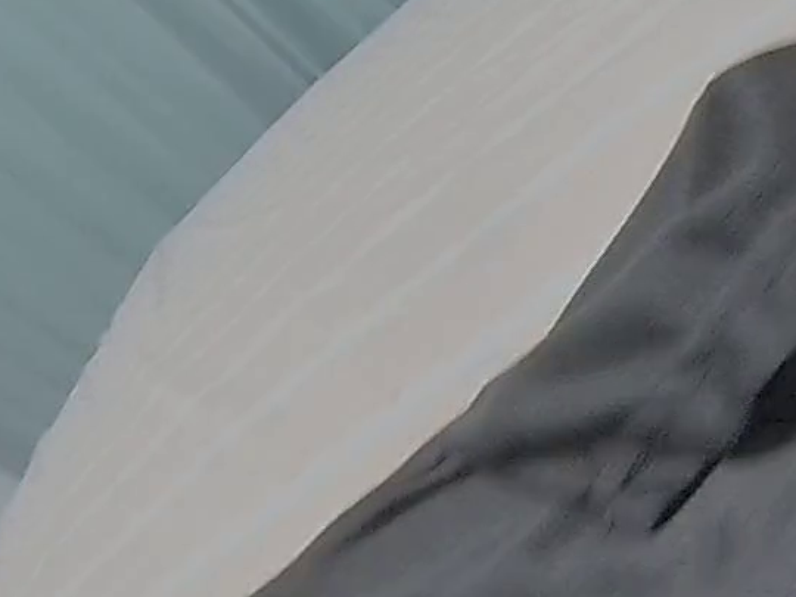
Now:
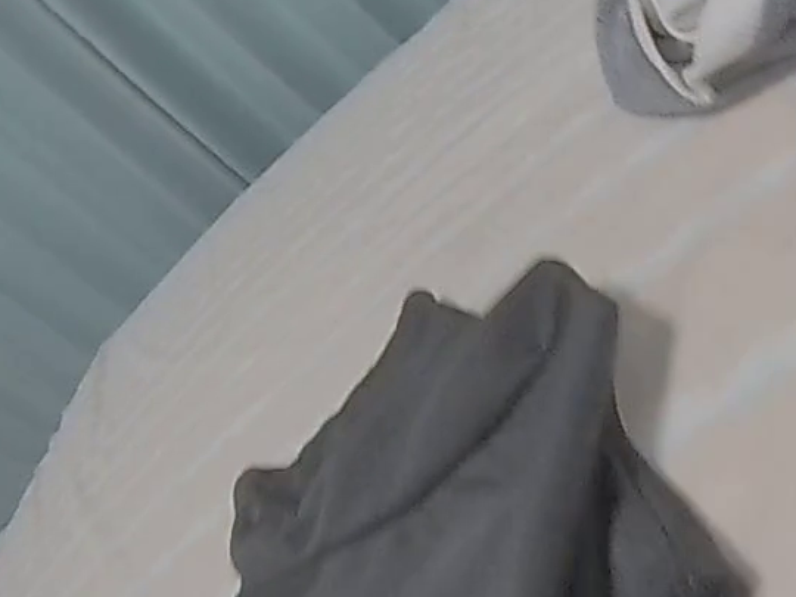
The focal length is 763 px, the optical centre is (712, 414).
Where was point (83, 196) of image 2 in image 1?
[142, 99]
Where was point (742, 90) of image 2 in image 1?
out of view
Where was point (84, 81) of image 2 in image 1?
out of view
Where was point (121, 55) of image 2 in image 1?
out of view
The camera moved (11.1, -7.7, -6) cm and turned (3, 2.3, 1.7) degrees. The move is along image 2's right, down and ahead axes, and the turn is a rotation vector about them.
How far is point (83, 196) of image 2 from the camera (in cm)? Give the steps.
Same point in image 1: (142, 99)
Lens distortion: too large to triangulate
Depth ≈ 129.4 cm
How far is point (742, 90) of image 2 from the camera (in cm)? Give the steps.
Same point in image 1: out of view, so can't triangulate
Depth ≈ 28.9 cm
